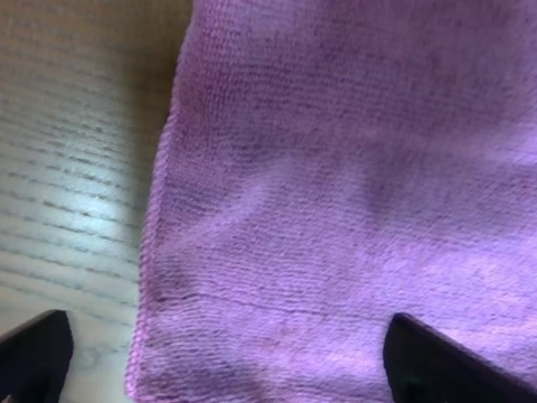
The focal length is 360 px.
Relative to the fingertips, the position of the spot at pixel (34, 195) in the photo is higher.
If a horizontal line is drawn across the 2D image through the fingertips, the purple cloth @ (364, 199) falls above it.
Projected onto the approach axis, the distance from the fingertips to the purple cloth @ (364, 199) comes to 41 millimeters.
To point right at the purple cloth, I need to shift 48 millimeters to the right and 19 millimeters up.
